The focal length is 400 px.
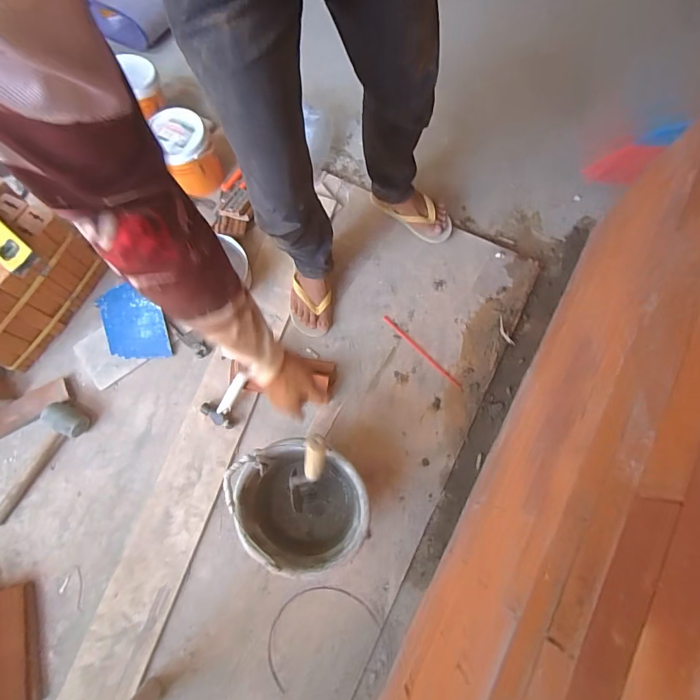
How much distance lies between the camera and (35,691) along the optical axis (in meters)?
0.82

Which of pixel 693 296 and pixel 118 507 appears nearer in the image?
pixel 693 296

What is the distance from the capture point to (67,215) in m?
0.30

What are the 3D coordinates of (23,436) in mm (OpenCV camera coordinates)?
(-782, 208, 969)

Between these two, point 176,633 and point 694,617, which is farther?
point 176,633

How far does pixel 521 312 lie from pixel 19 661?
4.467ft

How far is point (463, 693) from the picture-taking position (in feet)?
1.71

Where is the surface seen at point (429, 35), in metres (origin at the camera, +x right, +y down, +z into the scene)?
(0.121, -0.482, 0.619)

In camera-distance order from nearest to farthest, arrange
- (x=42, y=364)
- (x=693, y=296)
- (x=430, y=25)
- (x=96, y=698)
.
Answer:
(x=693, y=296) < (x=430, y=25) < (x=96, y=698) < (x=42, y=364)

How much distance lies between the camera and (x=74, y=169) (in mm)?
290

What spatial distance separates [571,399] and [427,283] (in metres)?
0.51

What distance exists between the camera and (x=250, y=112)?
1.715 ft

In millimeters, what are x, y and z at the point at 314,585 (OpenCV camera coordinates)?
(-77, 514, 884)

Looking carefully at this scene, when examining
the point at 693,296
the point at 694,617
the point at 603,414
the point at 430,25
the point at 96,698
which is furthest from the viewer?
the point at 96,698

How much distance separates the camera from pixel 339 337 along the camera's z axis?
1.05 m

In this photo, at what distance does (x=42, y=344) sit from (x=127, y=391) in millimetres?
249

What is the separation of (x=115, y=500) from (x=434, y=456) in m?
0.75

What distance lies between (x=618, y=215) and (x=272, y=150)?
0.86 m

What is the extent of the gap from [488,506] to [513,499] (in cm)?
10.1

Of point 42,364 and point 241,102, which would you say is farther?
point 42,364

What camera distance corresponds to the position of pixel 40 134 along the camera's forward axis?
271 mm

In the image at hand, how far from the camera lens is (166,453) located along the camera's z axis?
3.148ft

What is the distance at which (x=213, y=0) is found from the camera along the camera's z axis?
0.43 meters
